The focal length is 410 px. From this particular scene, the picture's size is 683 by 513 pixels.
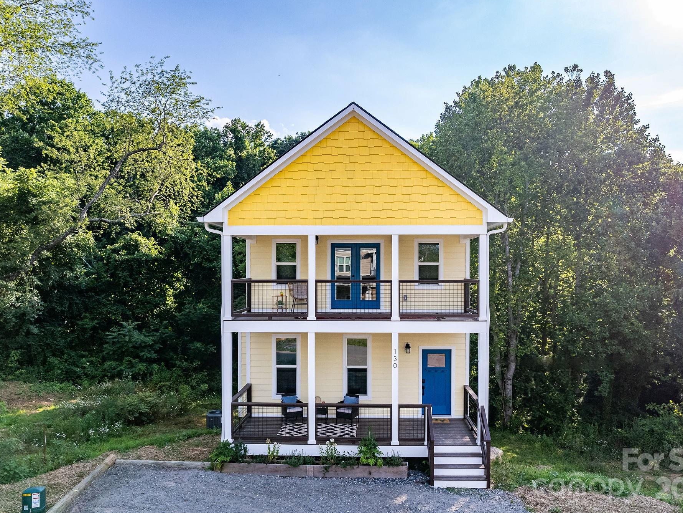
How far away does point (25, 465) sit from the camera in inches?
406

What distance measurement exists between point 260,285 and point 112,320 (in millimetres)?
15447

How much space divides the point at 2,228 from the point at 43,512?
647 inches

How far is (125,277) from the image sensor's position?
2433 centimetres

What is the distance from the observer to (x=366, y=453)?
1040 centimetres

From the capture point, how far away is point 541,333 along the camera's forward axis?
60.0 ft

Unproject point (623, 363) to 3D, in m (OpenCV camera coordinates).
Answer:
(12.54, 4.76, 17.57)

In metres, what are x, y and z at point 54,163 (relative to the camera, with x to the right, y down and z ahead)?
(-17.27, -5.62, 25.17)

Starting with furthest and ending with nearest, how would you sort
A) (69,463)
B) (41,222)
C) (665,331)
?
(41,222)
(665,331)
(69,463)

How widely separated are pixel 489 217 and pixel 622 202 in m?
9.41

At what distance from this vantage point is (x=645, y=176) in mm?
16827

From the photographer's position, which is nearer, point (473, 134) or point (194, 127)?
point (473, 134)

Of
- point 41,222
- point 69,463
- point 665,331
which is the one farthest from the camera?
point 41,222

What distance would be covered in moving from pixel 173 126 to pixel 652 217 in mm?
22112

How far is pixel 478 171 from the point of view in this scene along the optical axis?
17725mm

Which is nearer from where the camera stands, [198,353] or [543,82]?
[543,82]

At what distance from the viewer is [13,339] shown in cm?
2156

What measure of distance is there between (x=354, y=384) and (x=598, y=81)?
16.2 m

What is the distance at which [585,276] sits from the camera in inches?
690

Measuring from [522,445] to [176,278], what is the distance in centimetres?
2042

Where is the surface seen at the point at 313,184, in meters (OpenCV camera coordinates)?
(-0.78, -1.99, 11.37)

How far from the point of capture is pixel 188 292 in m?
24.8

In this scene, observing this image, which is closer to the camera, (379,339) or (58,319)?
(379,339)
